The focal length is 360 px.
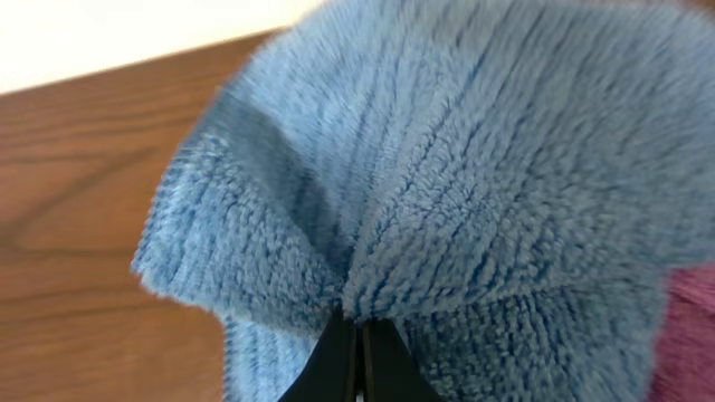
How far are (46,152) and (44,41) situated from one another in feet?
0.23

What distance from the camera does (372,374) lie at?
0.06 meters

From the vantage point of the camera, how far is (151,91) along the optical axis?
0.735 feet

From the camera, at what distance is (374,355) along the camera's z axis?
6.8 cm

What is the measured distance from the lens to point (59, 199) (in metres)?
0.21

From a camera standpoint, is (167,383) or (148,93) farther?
(148,93)

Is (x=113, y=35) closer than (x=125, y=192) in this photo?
No

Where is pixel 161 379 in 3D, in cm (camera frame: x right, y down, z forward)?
(-9.4, 8.7, 17.4)

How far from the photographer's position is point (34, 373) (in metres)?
0.18

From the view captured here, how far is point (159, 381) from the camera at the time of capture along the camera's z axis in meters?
0.17

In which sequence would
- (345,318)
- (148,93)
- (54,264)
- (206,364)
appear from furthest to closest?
(148,93) > (54,264) > (206,364) > (345,318)

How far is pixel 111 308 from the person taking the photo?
0.19m

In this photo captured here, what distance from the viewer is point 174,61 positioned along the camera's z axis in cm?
22.7

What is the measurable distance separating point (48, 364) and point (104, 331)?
0.03 m

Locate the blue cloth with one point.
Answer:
(448,201)

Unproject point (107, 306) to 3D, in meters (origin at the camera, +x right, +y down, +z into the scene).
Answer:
(-0.130, 0.056, 0.189)

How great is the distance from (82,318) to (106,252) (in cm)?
3.5

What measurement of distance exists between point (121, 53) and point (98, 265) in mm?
136
